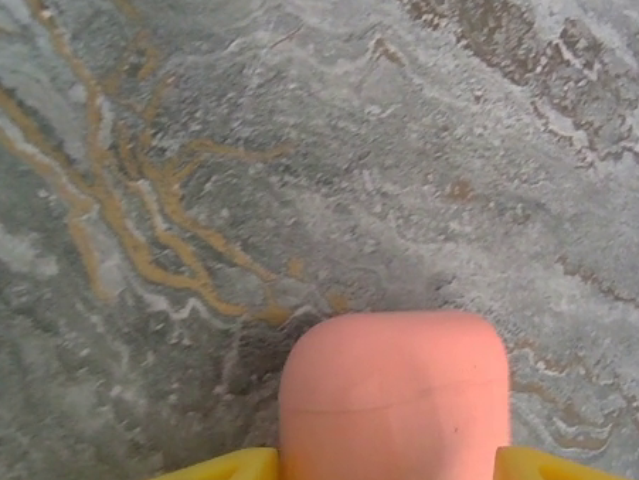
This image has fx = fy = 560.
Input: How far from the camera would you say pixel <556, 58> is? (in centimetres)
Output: Approximately 17.8 cm.
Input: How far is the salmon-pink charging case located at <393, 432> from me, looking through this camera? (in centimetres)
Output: Somewhere near 9.4 cm.
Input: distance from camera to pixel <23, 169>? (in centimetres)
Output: Its depth is about 9.4 cm.
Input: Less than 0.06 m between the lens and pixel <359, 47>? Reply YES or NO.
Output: NO
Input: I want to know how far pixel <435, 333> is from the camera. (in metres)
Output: The camera is 0.110 m from pixel <435, 333>.
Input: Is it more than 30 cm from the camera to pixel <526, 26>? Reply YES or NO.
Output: NO
